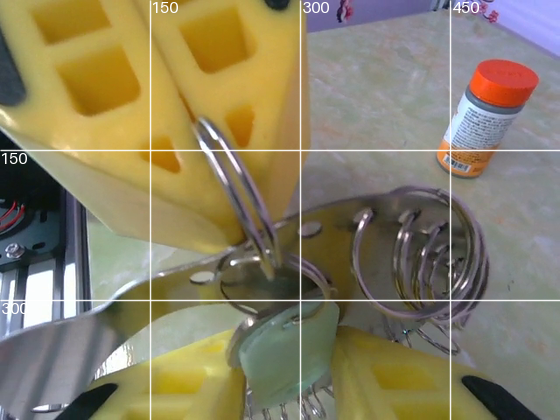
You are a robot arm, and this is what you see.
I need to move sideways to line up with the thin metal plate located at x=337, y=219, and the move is 10 millimeters to the right.
